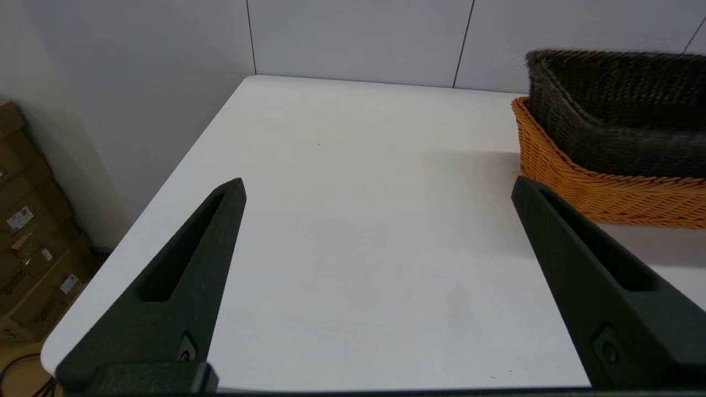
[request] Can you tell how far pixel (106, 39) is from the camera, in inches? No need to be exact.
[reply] Roughly 27 in
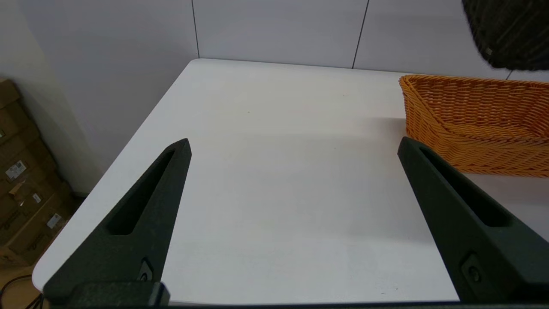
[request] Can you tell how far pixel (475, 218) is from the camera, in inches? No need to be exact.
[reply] Roughly 3 in
